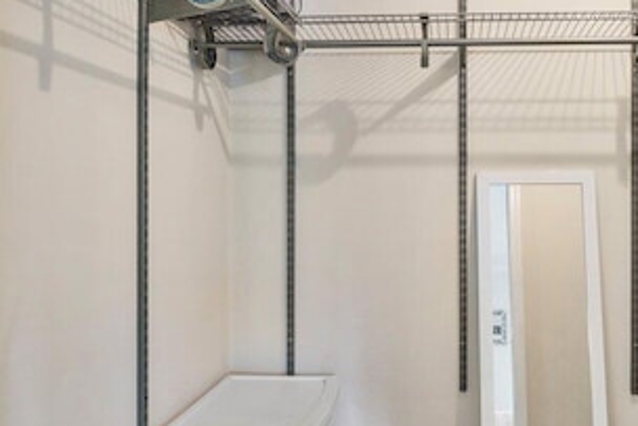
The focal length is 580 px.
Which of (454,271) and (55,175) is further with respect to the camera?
(454,271)

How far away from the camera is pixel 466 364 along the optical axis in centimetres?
207

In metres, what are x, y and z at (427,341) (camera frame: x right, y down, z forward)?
(0.42, 0.48, 2.11)

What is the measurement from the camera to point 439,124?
208cm

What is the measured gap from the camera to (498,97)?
203 centimetres

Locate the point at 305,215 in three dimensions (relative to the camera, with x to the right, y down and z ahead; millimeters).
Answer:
(-32, 7, 2192)

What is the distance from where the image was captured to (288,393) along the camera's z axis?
1.97m

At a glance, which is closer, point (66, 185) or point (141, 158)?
point (66, 185)

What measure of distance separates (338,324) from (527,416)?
0.76m

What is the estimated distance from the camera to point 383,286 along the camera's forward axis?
7.03ft

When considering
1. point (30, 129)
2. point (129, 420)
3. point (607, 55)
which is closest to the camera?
point (30, 129)

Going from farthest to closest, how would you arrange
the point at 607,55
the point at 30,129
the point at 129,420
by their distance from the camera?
the point at 607,55 → the point at 129,420 → the point at 30,129

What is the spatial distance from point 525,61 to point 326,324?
4.01 ft

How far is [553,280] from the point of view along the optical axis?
197cm

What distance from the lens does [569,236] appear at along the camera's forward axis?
196 cm

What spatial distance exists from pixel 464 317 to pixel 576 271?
0.44m

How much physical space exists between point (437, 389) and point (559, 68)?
1.27m

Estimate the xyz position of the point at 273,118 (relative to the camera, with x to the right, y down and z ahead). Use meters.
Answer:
(-0.15, -0.35, 2.20)

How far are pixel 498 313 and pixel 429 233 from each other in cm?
38

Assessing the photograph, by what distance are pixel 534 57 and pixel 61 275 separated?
1638 mm

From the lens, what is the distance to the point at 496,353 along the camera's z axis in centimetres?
198

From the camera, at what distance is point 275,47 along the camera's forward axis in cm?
190

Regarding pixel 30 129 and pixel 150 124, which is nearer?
pixel 30 129
